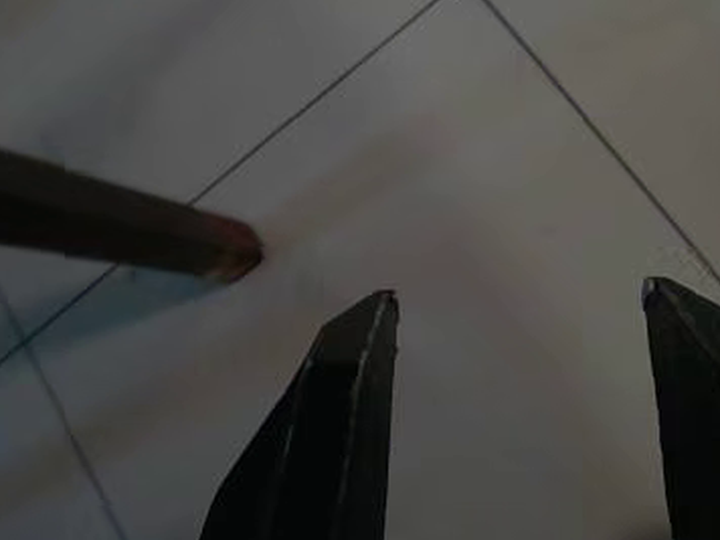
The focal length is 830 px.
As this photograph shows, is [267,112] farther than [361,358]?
Yes

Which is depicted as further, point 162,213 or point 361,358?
point 162,213

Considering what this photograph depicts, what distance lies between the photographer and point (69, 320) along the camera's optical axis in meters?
0.912

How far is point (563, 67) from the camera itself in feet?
2.442

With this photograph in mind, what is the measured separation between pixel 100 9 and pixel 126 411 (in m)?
0.436

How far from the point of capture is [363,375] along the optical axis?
91 mm

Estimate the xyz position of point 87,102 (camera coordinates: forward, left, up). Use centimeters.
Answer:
(93.1, 29.2, 18.3)

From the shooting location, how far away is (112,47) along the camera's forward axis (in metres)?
0.927

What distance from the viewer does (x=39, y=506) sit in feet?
3.050

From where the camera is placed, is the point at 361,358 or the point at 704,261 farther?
the point at 704,261

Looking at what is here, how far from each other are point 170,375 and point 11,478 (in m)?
0.225

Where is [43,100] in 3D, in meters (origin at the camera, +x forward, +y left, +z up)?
(0.951, 0.345, 0.188)

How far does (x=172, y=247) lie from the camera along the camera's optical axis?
725 millimetres

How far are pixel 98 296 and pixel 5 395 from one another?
0.154 meters

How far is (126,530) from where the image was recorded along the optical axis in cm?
88.0

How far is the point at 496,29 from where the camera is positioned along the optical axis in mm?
765
